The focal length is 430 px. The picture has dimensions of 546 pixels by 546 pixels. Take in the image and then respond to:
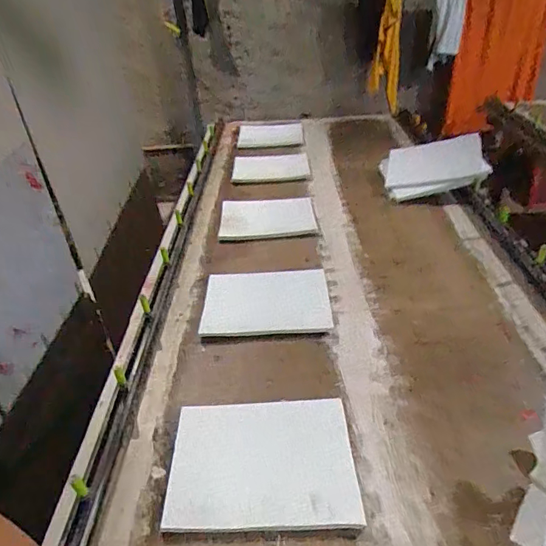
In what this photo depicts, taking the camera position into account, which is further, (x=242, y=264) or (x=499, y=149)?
(x=499, y=149)

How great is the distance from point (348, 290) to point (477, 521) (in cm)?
49.0

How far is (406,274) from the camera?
3.197 ft

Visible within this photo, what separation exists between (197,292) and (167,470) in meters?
0.413

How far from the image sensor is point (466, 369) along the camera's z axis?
74.7 centimetres

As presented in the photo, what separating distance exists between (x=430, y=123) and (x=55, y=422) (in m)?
2.384

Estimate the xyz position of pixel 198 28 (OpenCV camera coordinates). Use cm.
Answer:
(-28.2, -92.6, 163.0)

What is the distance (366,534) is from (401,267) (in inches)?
23.05

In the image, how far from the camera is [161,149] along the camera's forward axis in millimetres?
2345

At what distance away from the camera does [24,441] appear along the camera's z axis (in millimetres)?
1022

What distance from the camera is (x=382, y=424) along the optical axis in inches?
27.01

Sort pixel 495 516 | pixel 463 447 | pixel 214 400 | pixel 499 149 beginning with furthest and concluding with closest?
pixel 499 149
pixel 214 400
pixel 463 447
pixel 495 516

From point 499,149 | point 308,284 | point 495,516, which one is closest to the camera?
point 495,516

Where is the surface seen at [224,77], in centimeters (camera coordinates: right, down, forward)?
(-25.2, -102.0, 225.0)

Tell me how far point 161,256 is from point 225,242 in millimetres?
182

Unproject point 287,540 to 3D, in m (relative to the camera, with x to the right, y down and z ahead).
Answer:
(0.019, 0.348, 0.560)

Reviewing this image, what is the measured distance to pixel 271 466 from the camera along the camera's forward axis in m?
0.633

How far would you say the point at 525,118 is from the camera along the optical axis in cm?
186.4

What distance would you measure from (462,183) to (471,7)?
122.0cm

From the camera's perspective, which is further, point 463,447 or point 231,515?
point 463,447

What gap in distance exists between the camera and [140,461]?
653mm

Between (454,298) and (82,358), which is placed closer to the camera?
(454,298)

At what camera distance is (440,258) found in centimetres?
101.6
